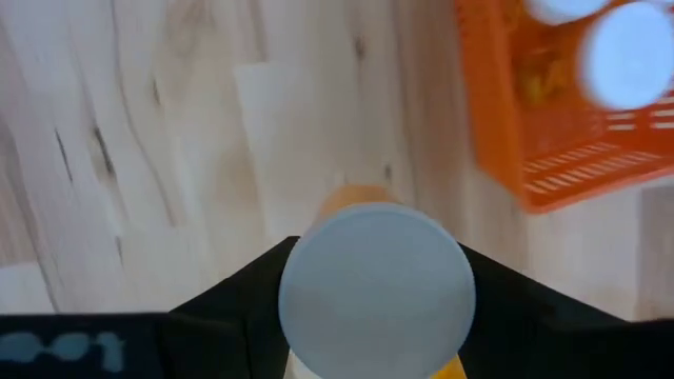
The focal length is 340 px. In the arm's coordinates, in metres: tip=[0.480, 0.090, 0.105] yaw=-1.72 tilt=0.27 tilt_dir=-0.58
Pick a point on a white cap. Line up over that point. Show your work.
White cap: pixel (376, 290)
Going straight down, the gripper lands at: (371, 252)
Offset right in the picture ≈ -0.005 m
Offset up in the picture ≈ 0.001 m
Picture right, in the arm's axes = (cos(yaw), sin(yaw)) = (cos(-1.72), sin(-1.72)) = (-0.149, -0.989)
Picture up, in the arm's axes = (-sin(yaw), cos(yaw)) = (0.989, -0.149)
Move = offset right · picture right + offset up · picture up = -0.005 · (-0.149, -0.989) + 0.001 · (0.989, -0.149) = (0.002, 0.005) m
New position = tip + move = (0.480, 0.090) + (0.002, 0.005) = (0.482, 0.095) m
Length of the move = √(0.002² + 0.005²) = 0.005 m
Lined up to begin with (within 0.02 m)? 0.005 < 0.02, so yes
